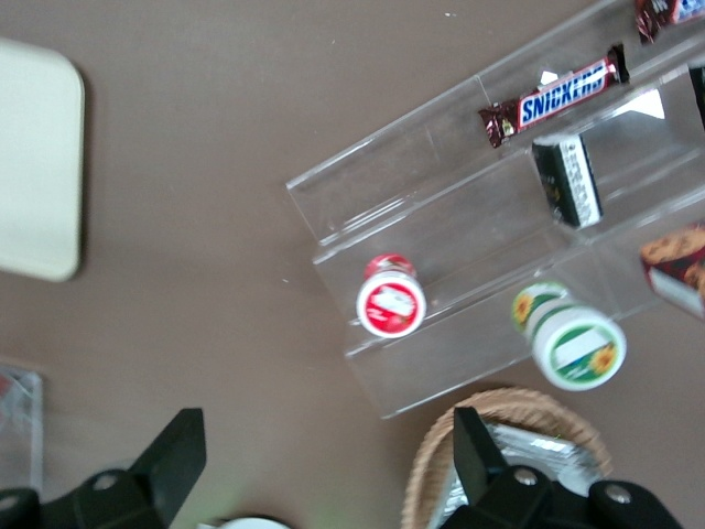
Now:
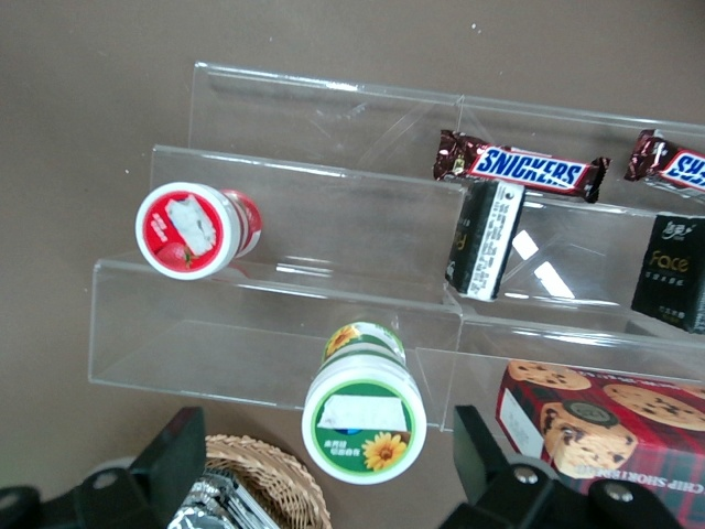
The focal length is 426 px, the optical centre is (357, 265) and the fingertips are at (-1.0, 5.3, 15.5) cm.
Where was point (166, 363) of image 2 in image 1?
[421, 383]
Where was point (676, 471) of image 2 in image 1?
out of view
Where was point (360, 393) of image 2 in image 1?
[569, 339]
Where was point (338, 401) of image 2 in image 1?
[560, 350]
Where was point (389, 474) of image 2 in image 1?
[614, 369]
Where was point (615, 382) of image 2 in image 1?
out of view
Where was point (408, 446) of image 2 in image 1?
[616, 348]
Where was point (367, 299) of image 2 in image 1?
[520, 274]
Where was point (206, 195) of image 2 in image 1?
[390, 280]
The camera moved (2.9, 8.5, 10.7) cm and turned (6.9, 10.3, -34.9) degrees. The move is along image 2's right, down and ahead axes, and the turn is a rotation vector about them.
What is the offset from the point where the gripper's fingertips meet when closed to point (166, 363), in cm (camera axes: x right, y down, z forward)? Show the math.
Same point in image 1: (421, 383)
Lens distortion: small
Without the rotation = (421, 383) rotated by (-6.9, -10.3, 34.9) degrees = (251, 431)
Disparity in x = 251 - 166 = 85 px
Pixels from centre = 251 - 357 = -106 px
Depth = (focal length * move right - pixels from centre * move ahead) / disparity = (426 * 2.9 - (-106) * 10.7) / 85 = (1235.4 - (-1134.2)) / 85 = 2369.6 / 85 = 27.9 cm
Right of the camera = (x - centre x) * depth / focal length = (166 - 357) * 27.9 / 426 = -12.5 cm
Down from the camera = (y - centre y) * depth / focal length = (363 - 265) * 27.9 / 426 = 6.4 cm
Offset = (right, down, depth) - fingertips = (-12.5, 6.4, 27.9) - (-1.0, 5.3, 15.5) = (-11.5, 1.1, 12.4) cm
Between the fingers? no
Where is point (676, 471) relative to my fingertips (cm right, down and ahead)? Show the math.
Same point in image 1: out of view, so can't triangulate
Depth by eye ~ 18.5 cm
Right of the camera ~ 14.0 cm
Down from the camera ~ 9.1 cm
Offset = (right, down, depth) - fingertips = (14.0, 9.1, 18.5) - (-1.0, 5.3, 15.5) = (15.0, 3.8, 3.0) cm
Between the fingers? no
